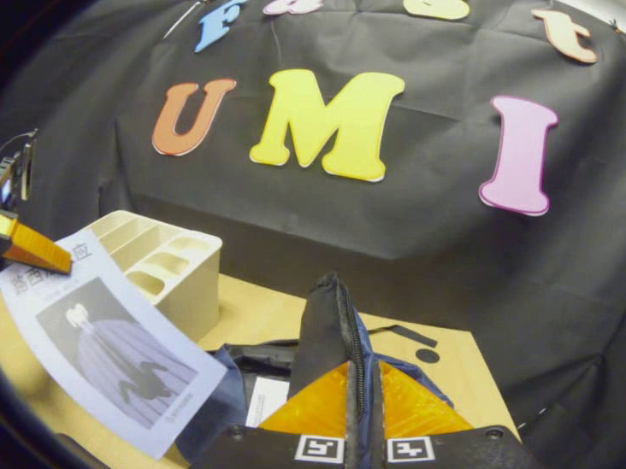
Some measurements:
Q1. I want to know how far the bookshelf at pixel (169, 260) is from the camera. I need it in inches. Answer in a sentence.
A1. In camera coordinates, the bookshelf at pixel (169, 260) has a depth of 19.2 inches.

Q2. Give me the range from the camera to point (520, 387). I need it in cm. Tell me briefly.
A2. The camera is separated from point (520, 387) by 51.4 centimeters.

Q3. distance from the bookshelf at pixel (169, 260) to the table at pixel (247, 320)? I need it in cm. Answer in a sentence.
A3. Measured in 3D, the distance from the bookshelf at pixel (169, 260) to the table at pixel (247, 320) is 23.5 centimeters.

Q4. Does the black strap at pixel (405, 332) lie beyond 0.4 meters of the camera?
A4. Yep.

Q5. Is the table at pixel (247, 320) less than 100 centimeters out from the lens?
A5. Yep.

